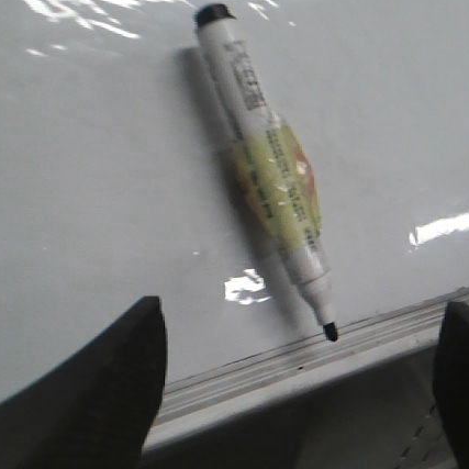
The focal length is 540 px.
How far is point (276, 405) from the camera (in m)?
0.20
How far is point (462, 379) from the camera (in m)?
0.10
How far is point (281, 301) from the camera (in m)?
0.21
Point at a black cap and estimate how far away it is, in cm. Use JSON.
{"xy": [213, 12], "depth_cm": 19.2}
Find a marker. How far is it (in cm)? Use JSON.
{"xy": [275, 172], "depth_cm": 19.1}
